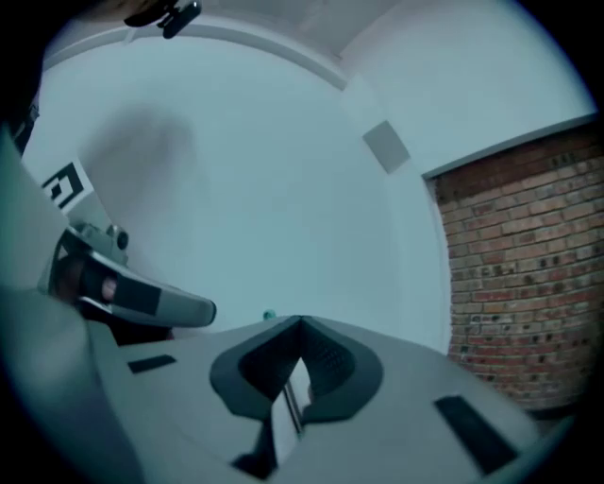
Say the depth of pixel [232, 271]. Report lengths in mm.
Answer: 199 millimeters
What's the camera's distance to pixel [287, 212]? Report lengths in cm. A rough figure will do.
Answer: 27 centimeters
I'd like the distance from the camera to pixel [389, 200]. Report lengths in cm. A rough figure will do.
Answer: 59 centimeters
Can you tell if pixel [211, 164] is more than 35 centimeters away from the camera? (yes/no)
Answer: no
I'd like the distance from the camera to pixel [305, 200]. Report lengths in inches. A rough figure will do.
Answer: 12 inches
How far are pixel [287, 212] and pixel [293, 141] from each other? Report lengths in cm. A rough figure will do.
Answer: 20 centimeters
